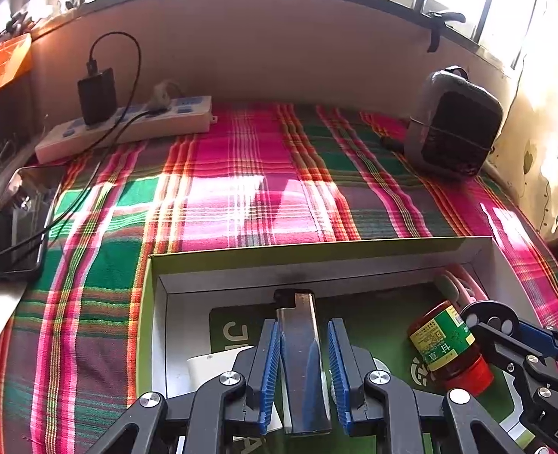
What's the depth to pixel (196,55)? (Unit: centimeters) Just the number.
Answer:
33.3
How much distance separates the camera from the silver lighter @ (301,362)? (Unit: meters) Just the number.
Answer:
0.114
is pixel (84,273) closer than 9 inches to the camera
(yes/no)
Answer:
Yes
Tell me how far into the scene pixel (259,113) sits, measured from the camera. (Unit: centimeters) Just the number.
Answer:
35.3
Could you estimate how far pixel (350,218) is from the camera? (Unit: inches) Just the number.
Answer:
8.2
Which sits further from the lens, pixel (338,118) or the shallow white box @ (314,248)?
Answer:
pixel (338,118)
